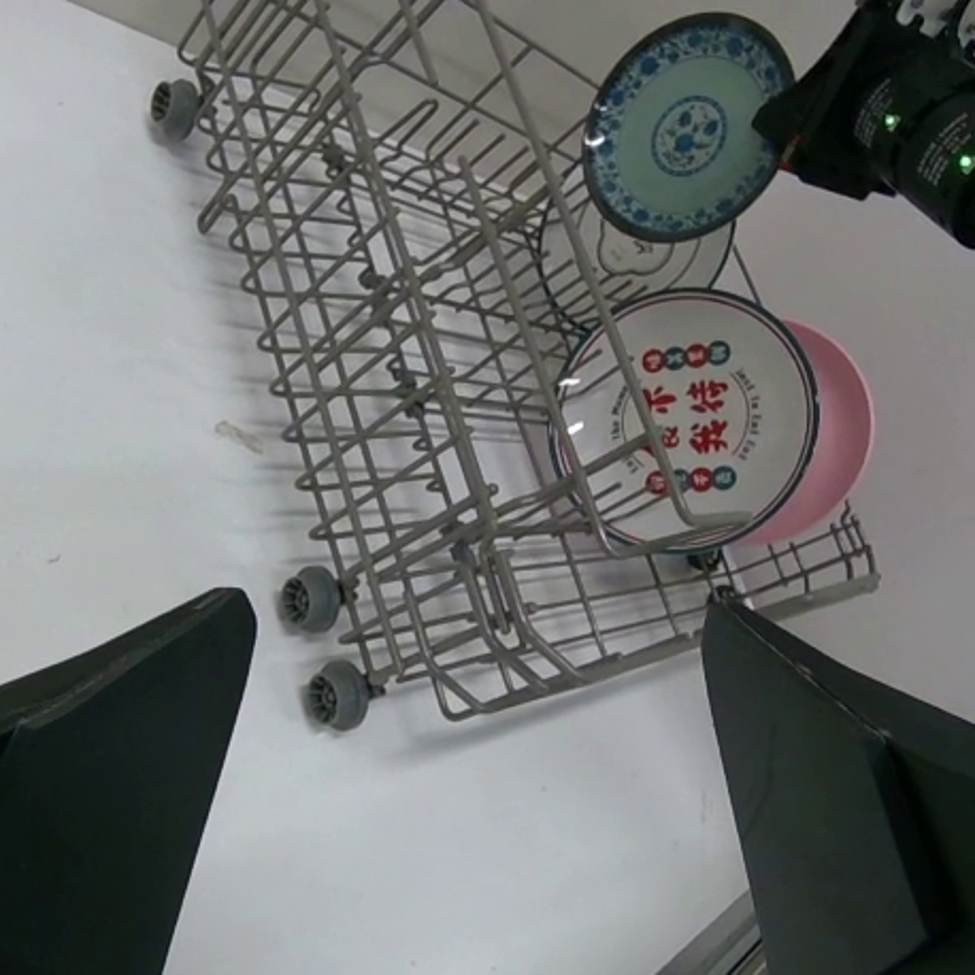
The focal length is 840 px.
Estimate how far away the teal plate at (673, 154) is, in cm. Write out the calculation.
Physical size ≈ 12.4 cm
Edge pixels: (593, 109), (769, 142)
Size in the image = √((769 - 593)² + (142 - 109)²) = 179 px
Distance from the camera = focal length · physical size / size in the image = 840 · 12.4 / 179 = 58.2 cm
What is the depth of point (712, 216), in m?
0.559
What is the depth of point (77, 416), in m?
0.413
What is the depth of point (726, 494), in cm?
60.9
